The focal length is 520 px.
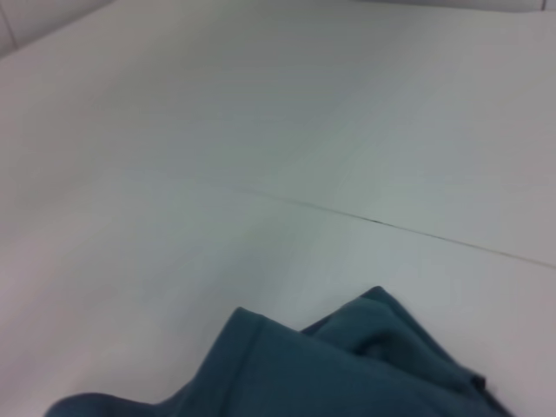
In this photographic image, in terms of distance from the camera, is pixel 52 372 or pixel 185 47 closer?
pixel 52 372

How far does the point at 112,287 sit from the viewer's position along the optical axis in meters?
0.448

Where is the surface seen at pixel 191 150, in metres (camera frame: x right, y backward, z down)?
(-0.106, -0.610, -0.069)

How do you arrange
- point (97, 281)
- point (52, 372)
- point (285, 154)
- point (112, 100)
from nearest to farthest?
point (52, 372) → point (97, 281) → point (285, 154) → point (112, 100)

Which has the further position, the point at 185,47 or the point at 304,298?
the point at 185,47

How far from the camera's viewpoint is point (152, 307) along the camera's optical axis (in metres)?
0.426

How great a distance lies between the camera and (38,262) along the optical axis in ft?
1.580

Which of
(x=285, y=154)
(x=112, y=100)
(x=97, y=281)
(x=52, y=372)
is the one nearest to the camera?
(x=52, y=372)

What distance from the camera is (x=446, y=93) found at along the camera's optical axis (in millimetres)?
661

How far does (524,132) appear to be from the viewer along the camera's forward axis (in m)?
0.577

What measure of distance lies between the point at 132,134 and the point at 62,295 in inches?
10.45

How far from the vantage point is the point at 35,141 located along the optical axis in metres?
0.662

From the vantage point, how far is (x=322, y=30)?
2.838ft

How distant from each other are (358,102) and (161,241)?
31.9 centimetres

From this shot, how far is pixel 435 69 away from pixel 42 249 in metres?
0.535

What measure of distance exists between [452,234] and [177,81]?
1.549ft

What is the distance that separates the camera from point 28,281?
46.3cm

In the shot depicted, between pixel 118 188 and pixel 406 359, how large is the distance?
1.184ft

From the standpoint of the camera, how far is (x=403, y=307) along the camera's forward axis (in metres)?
0.400

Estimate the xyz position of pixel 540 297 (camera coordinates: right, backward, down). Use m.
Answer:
(0.194, -0.400, 0.066)

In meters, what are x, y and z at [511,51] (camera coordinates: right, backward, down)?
(0.316, -0.737, -0.220)

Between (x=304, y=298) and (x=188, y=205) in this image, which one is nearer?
(x=304, y=298)

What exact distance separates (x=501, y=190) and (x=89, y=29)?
0.793 metres
